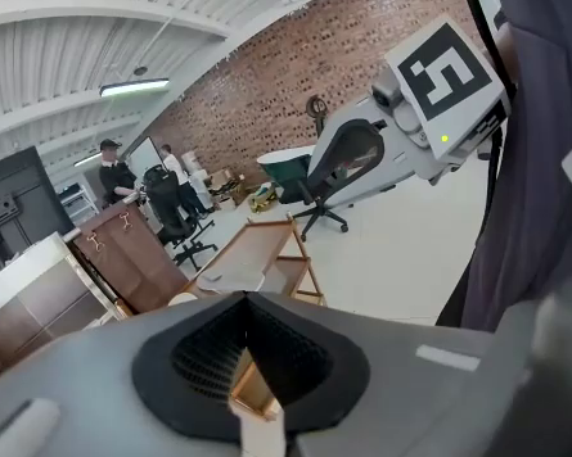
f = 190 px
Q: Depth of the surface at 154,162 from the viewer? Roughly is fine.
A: 7 ft.
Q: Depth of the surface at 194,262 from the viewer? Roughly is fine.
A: 7 ft.
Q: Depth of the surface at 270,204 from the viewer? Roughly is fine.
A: 9 ft.
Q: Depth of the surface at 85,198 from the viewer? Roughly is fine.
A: 11 ft.
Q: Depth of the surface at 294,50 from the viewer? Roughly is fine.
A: 7 ft.
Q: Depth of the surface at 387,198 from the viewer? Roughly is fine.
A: 6 ft.
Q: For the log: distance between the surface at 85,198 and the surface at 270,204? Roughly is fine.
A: 16 ft.
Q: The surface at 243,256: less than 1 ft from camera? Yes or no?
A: No.
